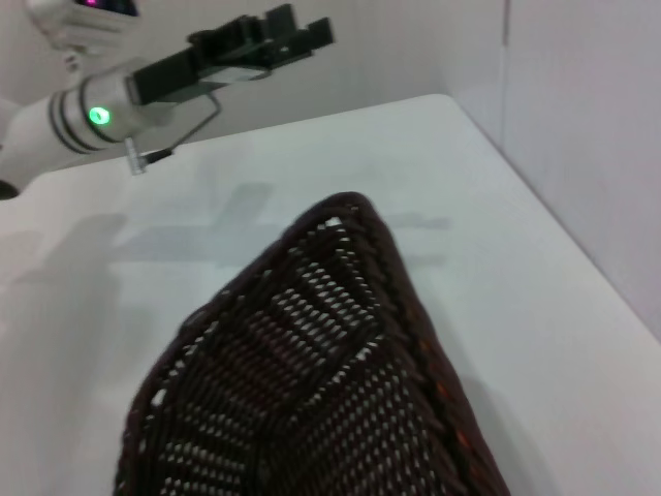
Report the depth value at the surface at 558,36. No need to be exact. Spell it out. Four hundred twenty-eight millimetres.
Which of these is closer to the viewer: the surface at 52,223 or the surface at 430,80? The surface at 52,223.
What's the z-distance of the surface at 291,164 from the camera? No need to be exact. Spell it out. Six hundred eighty-eight millimetres.
What's the z-distance of the surface at 482,308 from the camera? No need to be exact. Spell it out. Four hundred fifty-nine millimetres.
depth of the surface at 83,422
No need to be exact. Spell it out. Four hundred thirty-three millimetres.
How much distance separates the camera from the surface at 63,246? No need to be exact. Spell it out. Six hundred twenty-six millimetres.
Can you measure the surface at 291,164 to the surface at 482,308? No need to be exact. Spell it out. Three hundred nine millimetres.
